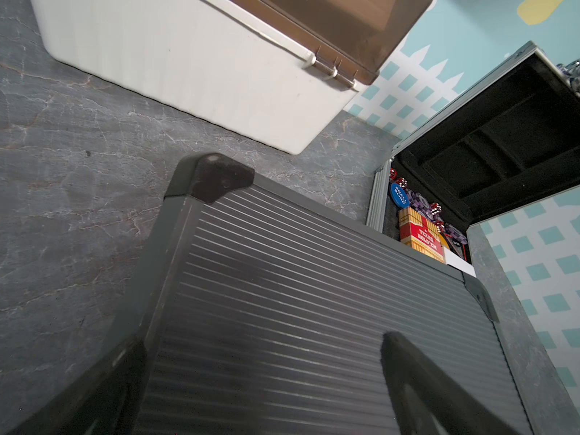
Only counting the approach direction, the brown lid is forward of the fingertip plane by 8.1 inches.
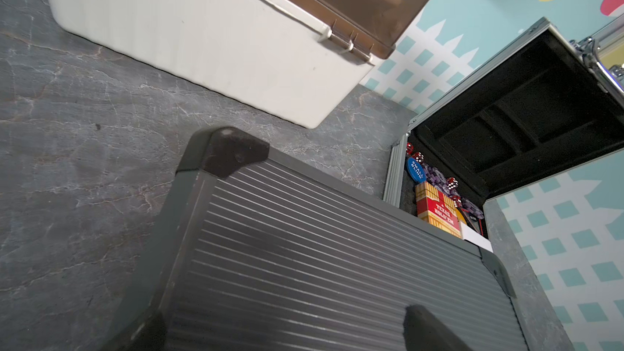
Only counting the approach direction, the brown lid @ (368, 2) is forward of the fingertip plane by 8.1 inches.
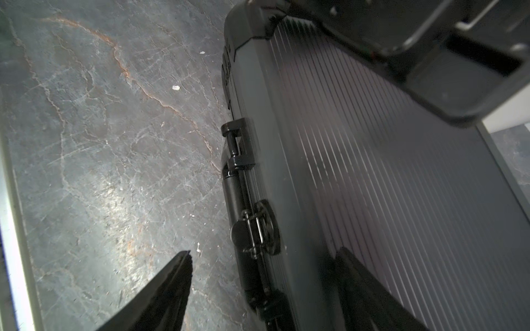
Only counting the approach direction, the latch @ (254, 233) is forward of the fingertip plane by 0.8 inches.
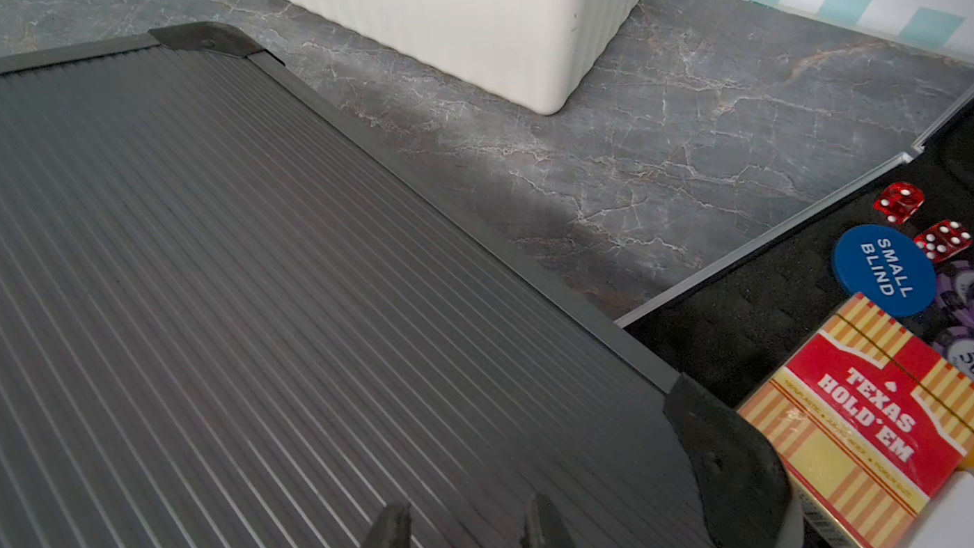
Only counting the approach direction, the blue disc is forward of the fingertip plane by 6.4 inches.
